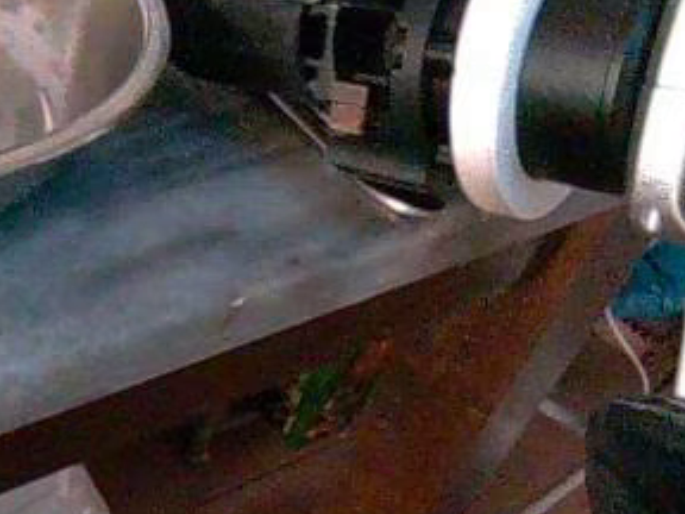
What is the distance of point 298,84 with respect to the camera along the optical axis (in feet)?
0.72

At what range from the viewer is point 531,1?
18.2 centimetres

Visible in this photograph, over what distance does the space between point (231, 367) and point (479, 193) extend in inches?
2.47

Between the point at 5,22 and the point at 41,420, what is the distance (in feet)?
0.38

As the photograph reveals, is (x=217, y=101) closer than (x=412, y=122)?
No

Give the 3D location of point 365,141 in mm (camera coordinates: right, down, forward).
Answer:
(4, -24, 212)

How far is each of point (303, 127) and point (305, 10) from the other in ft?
0.13

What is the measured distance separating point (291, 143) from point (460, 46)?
0.07m

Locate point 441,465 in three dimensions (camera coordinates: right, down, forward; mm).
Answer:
(48, 102, 469)

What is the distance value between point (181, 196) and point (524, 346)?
0.24 meters

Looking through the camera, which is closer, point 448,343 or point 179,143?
point 179,143

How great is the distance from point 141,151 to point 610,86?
0.336 feet

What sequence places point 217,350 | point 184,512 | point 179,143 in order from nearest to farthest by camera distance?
1. point 217,350
2. point 179,143
3. point 184,512

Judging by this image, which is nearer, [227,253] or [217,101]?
[227,253]

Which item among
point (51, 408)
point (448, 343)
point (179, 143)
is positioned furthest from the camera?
point (448, 343)

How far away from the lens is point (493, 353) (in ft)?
1.40

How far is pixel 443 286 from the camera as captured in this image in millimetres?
253

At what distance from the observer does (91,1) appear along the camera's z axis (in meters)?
0.23

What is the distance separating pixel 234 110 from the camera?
0.810 ft

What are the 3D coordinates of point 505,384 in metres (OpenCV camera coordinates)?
(0.071, 0.057, 0.429)

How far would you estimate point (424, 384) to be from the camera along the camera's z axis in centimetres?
46.0

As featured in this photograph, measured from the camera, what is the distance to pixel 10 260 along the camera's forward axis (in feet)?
0.59

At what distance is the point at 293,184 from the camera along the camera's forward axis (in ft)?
0.74
